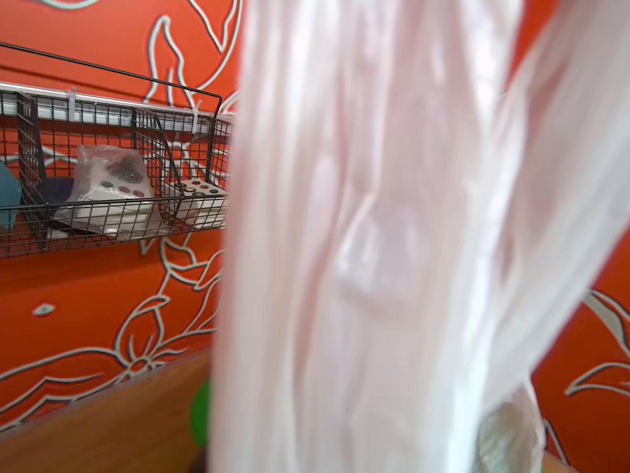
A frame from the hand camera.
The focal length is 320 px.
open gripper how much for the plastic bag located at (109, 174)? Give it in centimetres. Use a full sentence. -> Measured across, the plastic bag located at (109, 174) comes to 8.0 cm.
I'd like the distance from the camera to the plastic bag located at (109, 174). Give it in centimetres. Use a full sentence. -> The plastic bag located at (109, 174) is at a depth of 33.2 cm.
